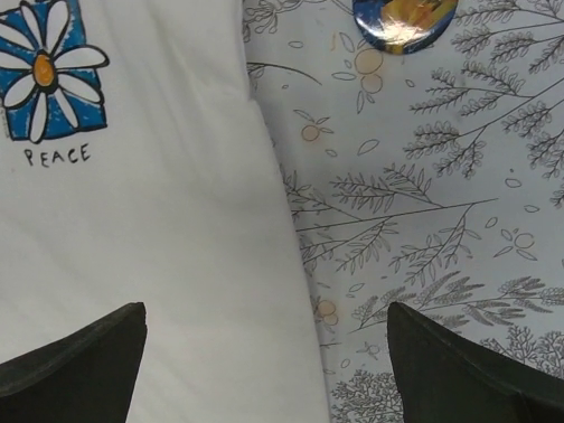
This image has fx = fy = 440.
Seen from the wrist camera, the brooch seen at (405, 0) is offset from the fingertips by 6 centimeters right.
Along the tool axis, the brooch seen at (405, 0) sits beyond the tool tip by 12 centimeters.
